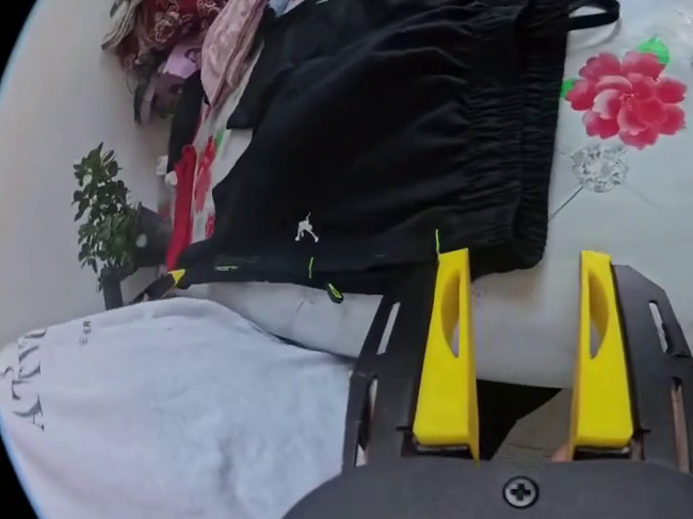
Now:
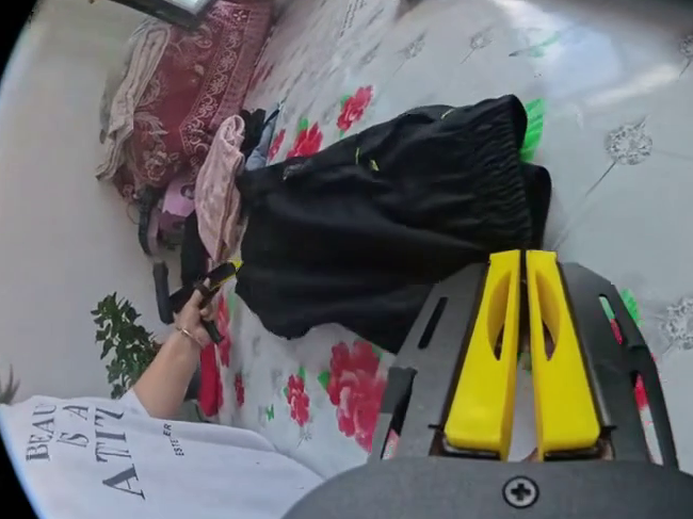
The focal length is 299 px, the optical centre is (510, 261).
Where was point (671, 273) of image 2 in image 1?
out of view
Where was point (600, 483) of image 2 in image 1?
on the gripper
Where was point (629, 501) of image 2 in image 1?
on the gripper
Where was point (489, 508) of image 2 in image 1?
on the gripper
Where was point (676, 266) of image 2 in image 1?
out of view
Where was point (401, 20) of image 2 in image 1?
out of view
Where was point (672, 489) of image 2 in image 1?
on the gripper
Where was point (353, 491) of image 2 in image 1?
on the gripper
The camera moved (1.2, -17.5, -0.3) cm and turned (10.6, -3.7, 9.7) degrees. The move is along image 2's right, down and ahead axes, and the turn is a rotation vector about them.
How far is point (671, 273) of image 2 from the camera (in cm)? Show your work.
Match in image 1: out of view, so can't triangulate
Estimated depth ~ 18.9 cm
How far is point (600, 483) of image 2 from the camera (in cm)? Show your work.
Match in image 1: it moves with the camera, so can't triangulate
Estimated depth ~ 4.5 cm
